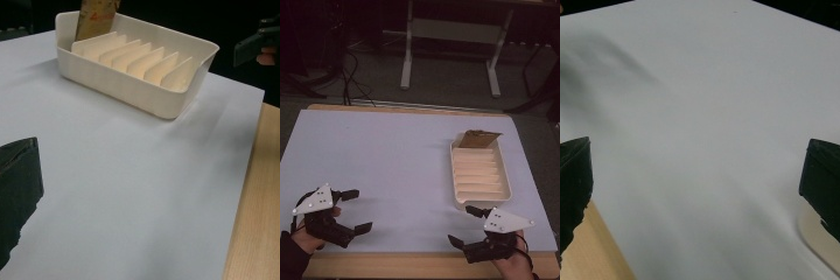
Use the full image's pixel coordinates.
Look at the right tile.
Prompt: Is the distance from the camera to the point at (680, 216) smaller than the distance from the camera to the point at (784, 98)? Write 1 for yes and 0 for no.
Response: 1

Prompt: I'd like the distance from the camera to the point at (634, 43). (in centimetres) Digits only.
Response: 40.9

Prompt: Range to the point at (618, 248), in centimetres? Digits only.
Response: 19.8

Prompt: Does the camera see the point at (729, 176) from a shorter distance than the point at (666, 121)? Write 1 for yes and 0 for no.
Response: 1

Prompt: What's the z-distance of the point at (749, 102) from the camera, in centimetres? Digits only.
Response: 31.7

